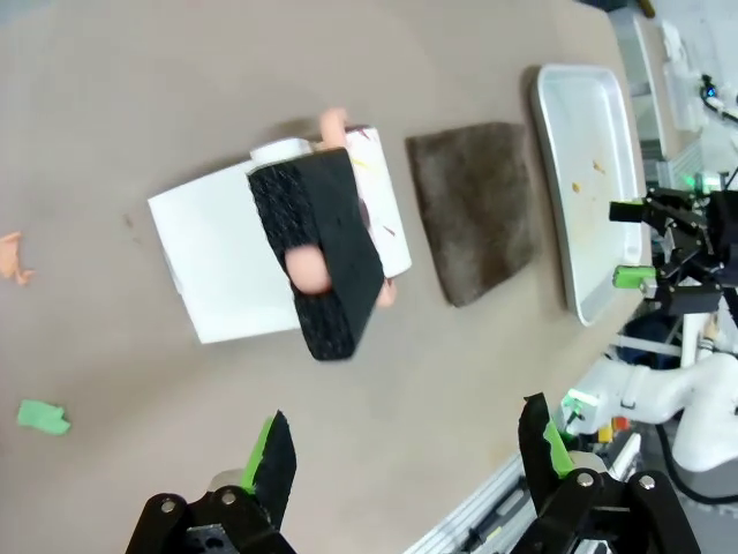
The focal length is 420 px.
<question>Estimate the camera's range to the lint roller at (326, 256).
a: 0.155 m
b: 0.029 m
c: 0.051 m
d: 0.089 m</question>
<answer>a</answer>
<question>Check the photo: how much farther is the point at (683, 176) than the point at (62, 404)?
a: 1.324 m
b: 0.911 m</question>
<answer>a</answer>
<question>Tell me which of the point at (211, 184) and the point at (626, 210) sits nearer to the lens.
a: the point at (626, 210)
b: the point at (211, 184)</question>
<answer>b</answer>
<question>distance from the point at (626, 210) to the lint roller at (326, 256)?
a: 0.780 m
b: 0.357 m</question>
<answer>b</answer>
